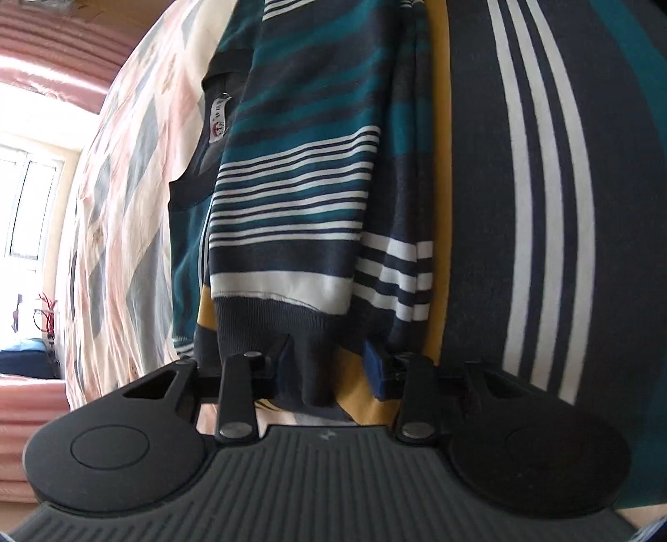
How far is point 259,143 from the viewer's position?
0.200 metres

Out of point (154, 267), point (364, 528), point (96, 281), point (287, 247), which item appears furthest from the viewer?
point (96, 281)

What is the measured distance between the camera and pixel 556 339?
9.8 cm

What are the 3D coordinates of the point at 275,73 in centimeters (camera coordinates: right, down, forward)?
(-4.0, -15.4, 20.7)

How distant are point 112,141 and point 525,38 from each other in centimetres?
81.1

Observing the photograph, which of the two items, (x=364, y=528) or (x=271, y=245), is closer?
(x=364, y=528)

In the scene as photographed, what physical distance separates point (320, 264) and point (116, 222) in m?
0.460

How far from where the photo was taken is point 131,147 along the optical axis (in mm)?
468

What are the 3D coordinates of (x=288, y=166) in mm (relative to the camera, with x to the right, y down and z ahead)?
(-24, -64, 184)

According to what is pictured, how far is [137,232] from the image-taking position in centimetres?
37.4

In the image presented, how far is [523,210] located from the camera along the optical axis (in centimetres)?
11.1

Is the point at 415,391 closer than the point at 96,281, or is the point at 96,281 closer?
the point at 415,391

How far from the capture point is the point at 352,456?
0.054m

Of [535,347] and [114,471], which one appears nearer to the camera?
[114,471]

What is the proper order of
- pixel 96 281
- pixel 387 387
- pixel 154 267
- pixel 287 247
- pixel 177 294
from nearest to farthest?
pixel 387 387
pixel 287 247
pixel 177 294
pixel 154 267
pixel 96 281

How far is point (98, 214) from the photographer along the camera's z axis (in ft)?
1.813

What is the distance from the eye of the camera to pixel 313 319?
0.159 meters

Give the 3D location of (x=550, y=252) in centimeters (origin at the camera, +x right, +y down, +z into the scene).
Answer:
(8.8, -0.8, 10.2)

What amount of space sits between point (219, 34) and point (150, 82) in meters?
0.308

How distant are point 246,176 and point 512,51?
7.18 inches

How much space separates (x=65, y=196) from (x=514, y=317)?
2520 mm

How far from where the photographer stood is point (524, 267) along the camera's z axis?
0.362 ft

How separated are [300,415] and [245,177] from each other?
15.4 centimetres
